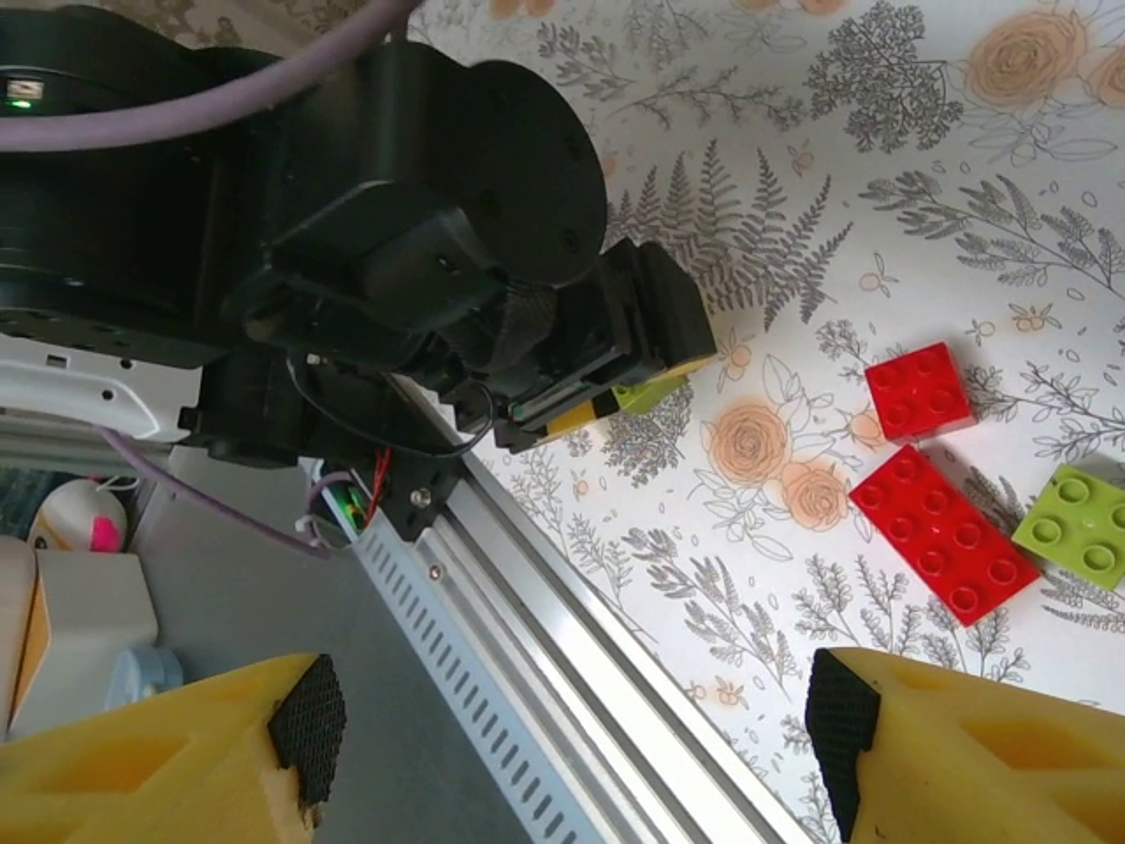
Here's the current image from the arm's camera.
Would you need to subtract from the green brick near (1076, 519)'s x-coordinate to reach the centre's x?
Yes
Would lifting the red lego near (974, 570) straight up in the picture leave it on the left side of the image?
No
